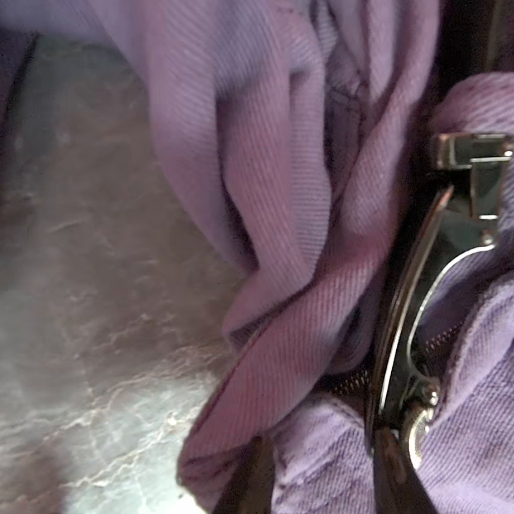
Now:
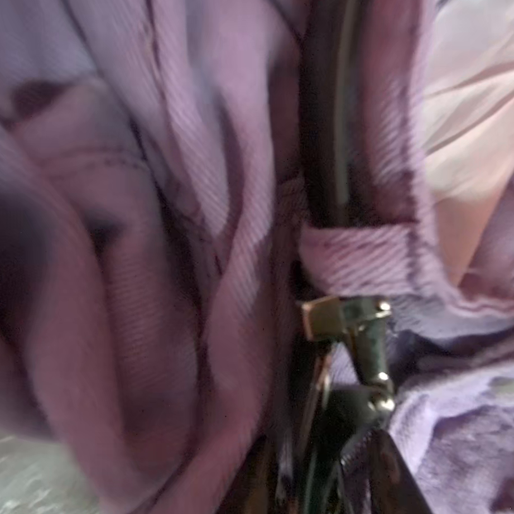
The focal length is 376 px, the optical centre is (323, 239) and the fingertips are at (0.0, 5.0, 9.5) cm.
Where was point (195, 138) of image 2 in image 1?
out of view
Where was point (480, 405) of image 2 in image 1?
out of view
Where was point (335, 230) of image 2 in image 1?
[482, 74]
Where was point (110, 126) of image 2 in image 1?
out of view
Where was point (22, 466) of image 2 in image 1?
[158, 287]
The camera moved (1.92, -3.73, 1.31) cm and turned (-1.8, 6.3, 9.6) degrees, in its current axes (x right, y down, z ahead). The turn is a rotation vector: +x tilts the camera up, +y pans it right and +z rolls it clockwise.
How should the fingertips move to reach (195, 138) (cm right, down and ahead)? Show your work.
In image 1: out of view, so can't triangulate
Estimated depth ~ 7.7 cm
Right of the camera ~ -2.6 cm
Down from the camera ~ -1.9 cm
Offset = (right, down, depth) - fingertips = (-2.6, -1.9, 7.7) - (0.0, 5.0, 9.5) = (-2.6, -6.9, -1.8) cm
Between the fingers? no
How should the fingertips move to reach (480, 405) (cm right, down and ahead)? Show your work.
In image 1: out of view, so can't triangulate
Estimated depth ~ 11.4 cm
Right of the camera ~ 4.8 cm
Down from the camera ~ 4.7 cm
Offset = (right, down, depth) - fingertips = (4.8, 4.7, 11.4) - (0.0, 5.0, 9.5) = (4.8, -0.3, 1.9) cm
Between the fingers? no
